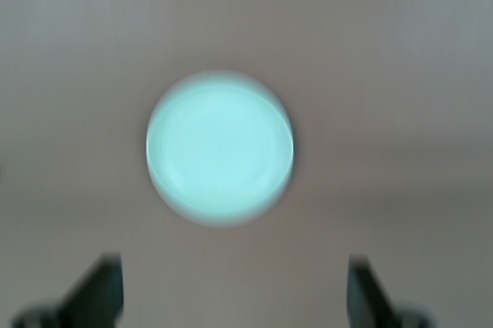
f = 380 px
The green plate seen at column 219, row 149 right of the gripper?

No

